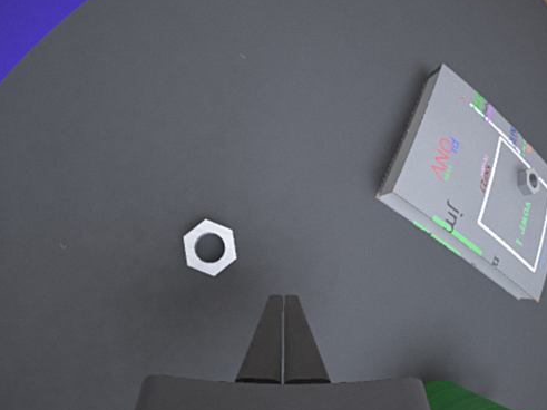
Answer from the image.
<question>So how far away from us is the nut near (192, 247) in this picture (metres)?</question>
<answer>That's 0.159 m.</answer>
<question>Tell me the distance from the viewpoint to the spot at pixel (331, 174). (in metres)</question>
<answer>Looks like 0.191 m.</answer>
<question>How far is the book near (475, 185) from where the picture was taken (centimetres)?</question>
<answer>Close to 18.3 cm.</answer>
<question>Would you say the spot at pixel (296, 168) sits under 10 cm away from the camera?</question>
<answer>no</answer>
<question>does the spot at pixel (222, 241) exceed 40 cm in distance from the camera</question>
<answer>no</answer>
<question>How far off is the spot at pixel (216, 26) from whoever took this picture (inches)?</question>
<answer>About 7.6 in from the camera.</answer>
